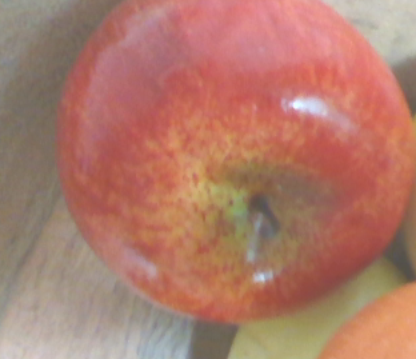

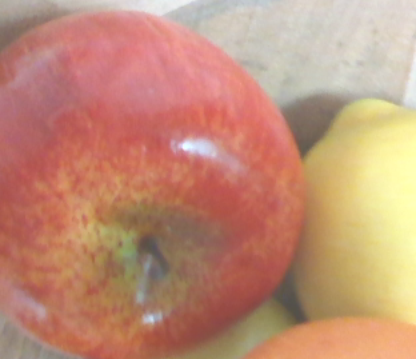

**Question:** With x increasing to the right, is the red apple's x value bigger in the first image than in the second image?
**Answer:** Yes

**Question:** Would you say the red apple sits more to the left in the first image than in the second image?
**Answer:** No

